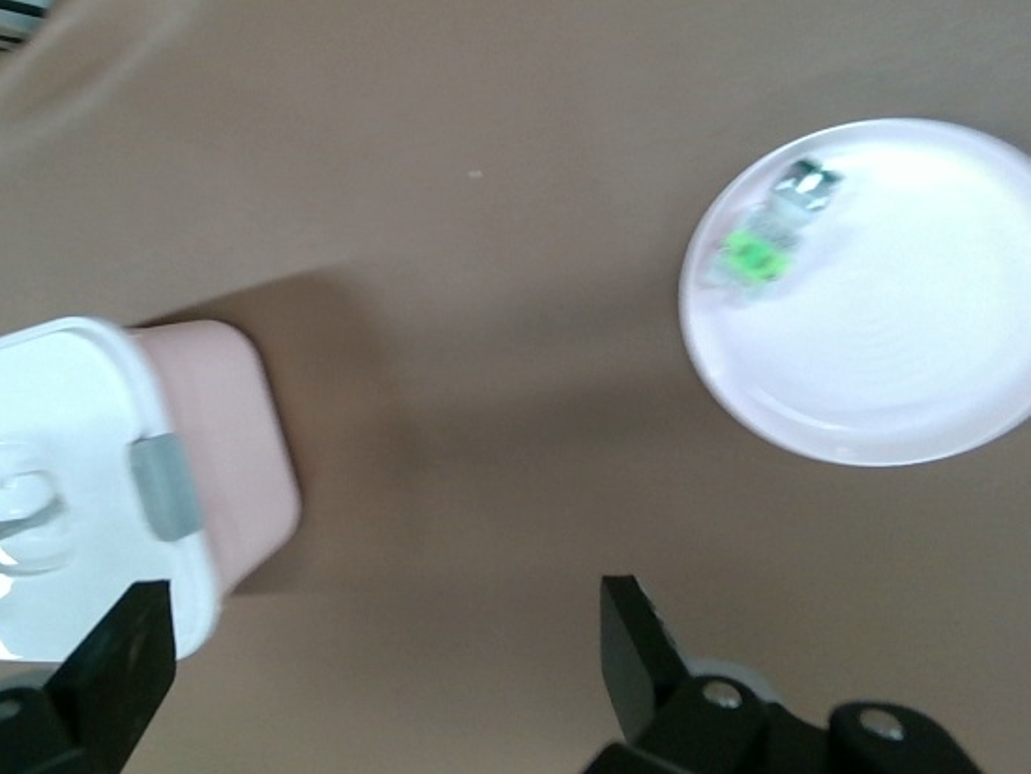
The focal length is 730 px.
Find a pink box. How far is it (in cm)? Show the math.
Position in the image: (216, 437)
Opposite edges: (188, 324), (268, 558)
Size in pixels = √((268 - 188)² + (558 - 324)²) = 247 px
Real size ≈ 18.7 cm
Distance from the camera = focal length · real size / size in pixels = 730 · 18.7 / 247 = 55.3 cm
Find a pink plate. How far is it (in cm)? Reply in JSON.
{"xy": [881, 345], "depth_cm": 39.3}
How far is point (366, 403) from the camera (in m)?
0.55
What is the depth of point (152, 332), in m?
0.51
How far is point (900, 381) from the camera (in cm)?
39.2
